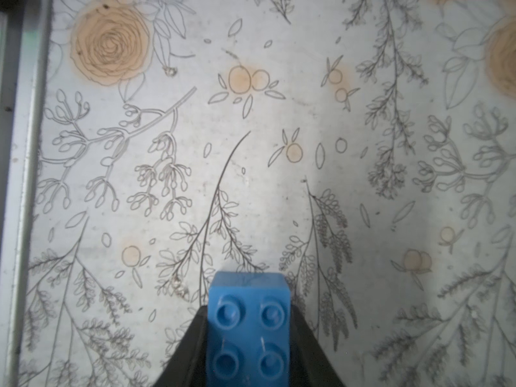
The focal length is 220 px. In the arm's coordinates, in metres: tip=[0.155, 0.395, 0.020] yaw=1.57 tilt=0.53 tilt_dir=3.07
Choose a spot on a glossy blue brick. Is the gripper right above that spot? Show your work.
Glossy blue brick: at (250, 337)
Going straight down, the gripper lands at: (249, 317)
Offset right in the picture ≈ 0.000 m
Offset up in the picture ≈ 0.001 m
Picture right, in the arm's axes = (cos(yaw), sin(yaw)) = (cos(1.57), sin(1.57)) = (0.001, 1.000)
Picture up, in the arm's axes = (-sin(yaw), cos(yaw)) = (-1.000, 0.001)
Move = offset right · picture right + offset up · picture up = 0.000 · (0.001, 1.000) + 0.001 · (-1.000, 0.001) = (-0.001, 0.000) m
New position = tip + move = (0.155, 0.395) + (-0.001, 0.000) = (0.154, 0.395) m
Length of the move = √((-0.001)² + 0.000²) = 0.001 m
Lined up (within 0.02 m)? 0.001 < 0.02, so yes
